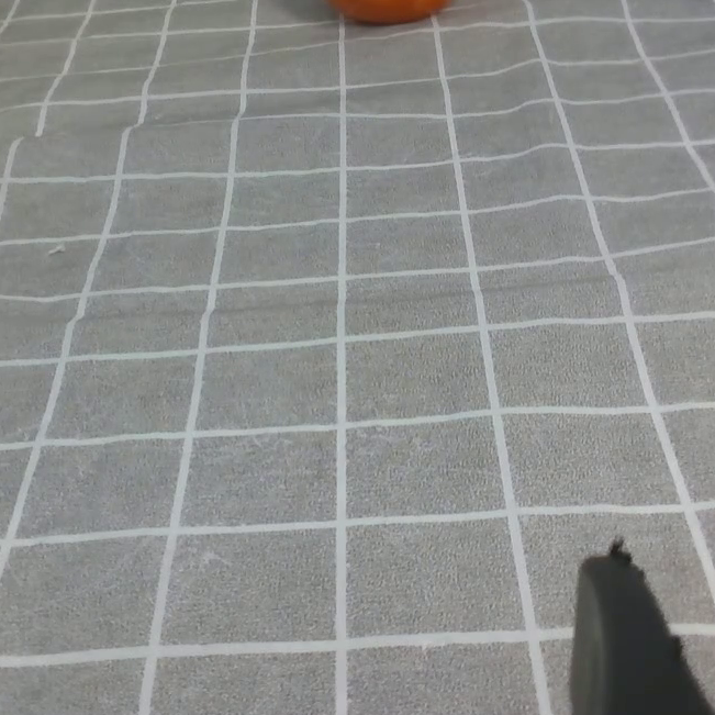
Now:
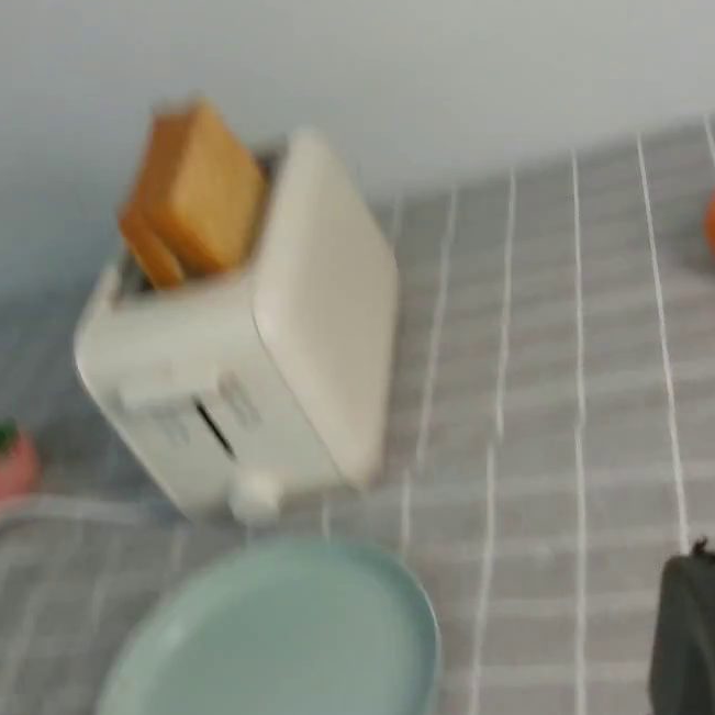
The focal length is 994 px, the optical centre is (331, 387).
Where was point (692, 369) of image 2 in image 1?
[269, 89]
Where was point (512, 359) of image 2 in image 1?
[72, 70]
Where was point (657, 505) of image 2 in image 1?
[199, 203]
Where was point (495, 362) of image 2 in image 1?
[52, 73]
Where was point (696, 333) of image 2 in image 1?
[282, 60]
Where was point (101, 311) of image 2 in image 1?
out of view
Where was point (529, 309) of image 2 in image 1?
[107, 30]
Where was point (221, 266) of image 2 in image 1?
out of view
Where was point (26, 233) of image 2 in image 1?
out of view
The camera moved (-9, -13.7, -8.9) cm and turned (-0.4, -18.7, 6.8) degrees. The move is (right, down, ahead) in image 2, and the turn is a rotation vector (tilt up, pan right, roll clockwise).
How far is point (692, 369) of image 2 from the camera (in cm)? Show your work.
Match in image 1: (269, 89)
Lens distortion: small
With the camera's turn undone = (269, 89) rotated by (0.4, 18.7, -6.8) degrees = (562, 63)
Parallax in y = 63 − 369 = -306 px
Pixels from centre = 63 − 387 = -324 px
Depth = (focal length × move down − pixels from centre × move ahead) ÷ parallax = (994 × (-13.7) − (-324) × (-8.9)) ÷ (-306) = (-13617.8 − 2883.6) ÷ (-306) = -16501.4 ÷ (-306) = 53.9 cm
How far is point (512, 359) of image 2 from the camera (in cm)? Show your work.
Match in image 1: (72, 70)
Lens distortion: small
With the camera's turn undone = (72, 70) rotated by (0.4, 18.7, -6.8) degrees = (367, 87)
Parallax in y = 87 − 359 = -272 px
Pixels from centre = 87 − 387 = -300 px
Depth = (focal length × move down − pixels from centre × move ahead) ÷ parallax = (994 × (-13.7) − (-300) × (-8.9)) ÷ (-272) = (-13617.8 − 2670) ÷ (-272) = -16287.8 ÷ (-272) = 59.9 cm
